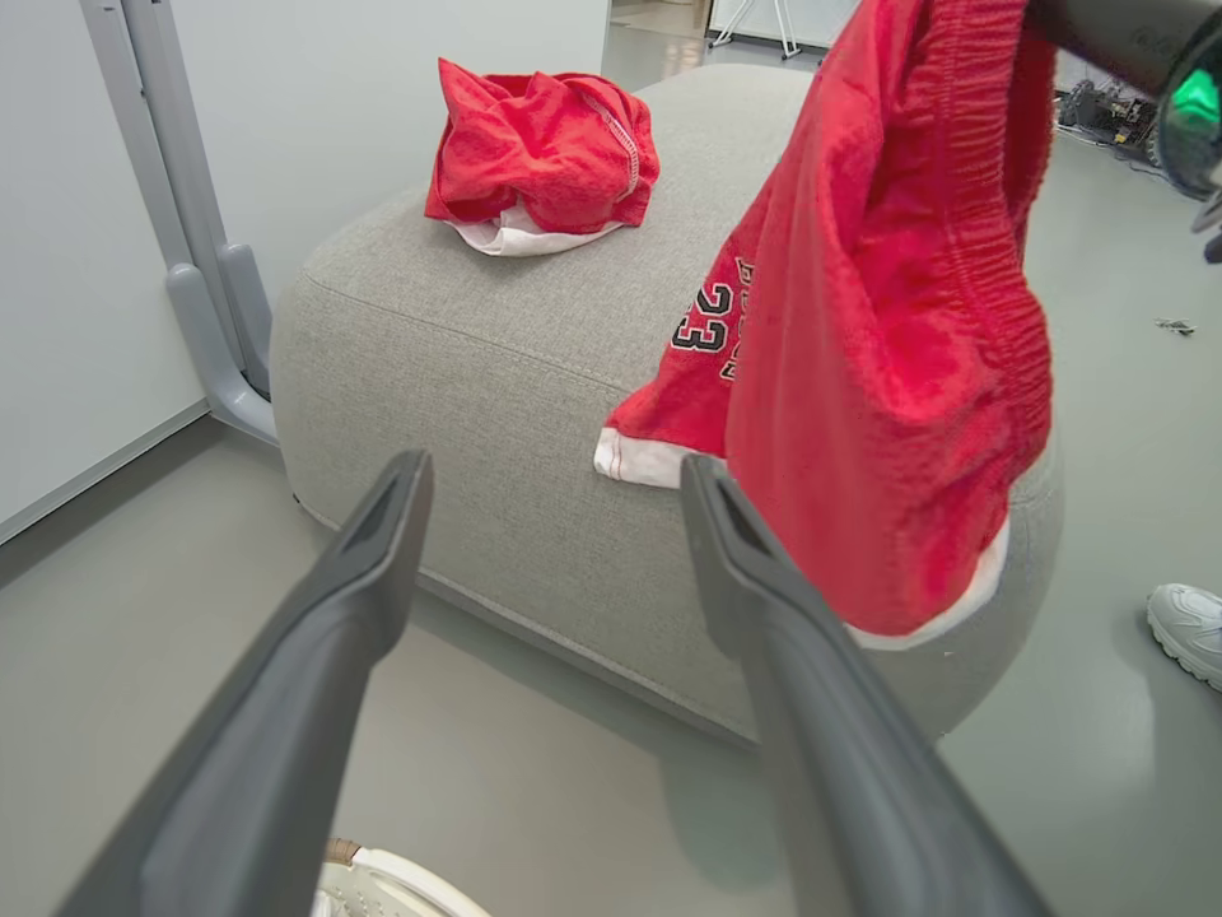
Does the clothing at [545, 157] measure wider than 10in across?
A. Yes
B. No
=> B. No
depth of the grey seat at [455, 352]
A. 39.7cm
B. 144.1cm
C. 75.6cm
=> A. 39.7cm
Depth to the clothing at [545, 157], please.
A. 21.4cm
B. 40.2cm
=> B. 40.2cm
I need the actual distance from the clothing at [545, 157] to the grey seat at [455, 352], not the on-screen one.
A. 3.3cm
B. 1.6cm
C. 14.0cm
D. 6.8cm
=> C. 14.0cm
